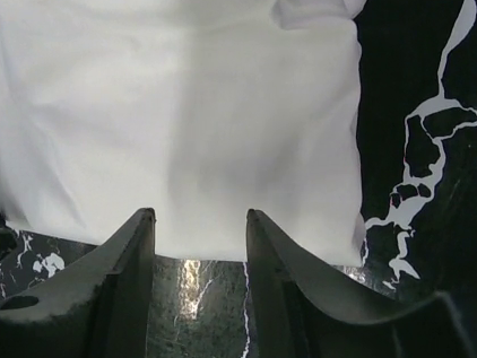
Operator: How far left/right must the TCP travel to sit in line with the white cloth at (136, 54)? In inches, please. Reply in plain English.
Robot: I'd say 1.0 in to the left.
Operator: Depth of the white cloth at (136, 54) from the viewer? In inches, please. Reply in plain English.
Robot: It's about 6.7 in away.
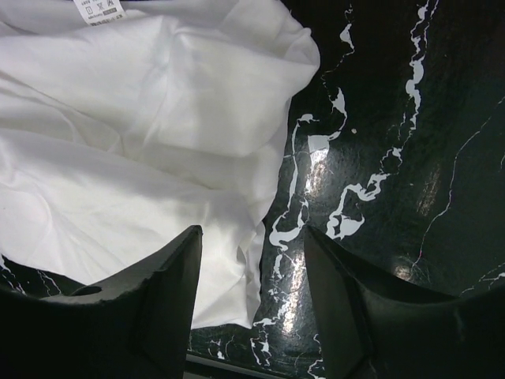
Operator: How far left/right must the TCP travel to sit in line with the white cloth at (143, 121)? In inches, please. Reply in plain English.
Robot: I'd say 2.5 in to the left.
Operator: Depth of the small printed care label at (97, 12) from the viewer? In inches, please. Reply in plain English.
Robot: It's about 6.3 in away.
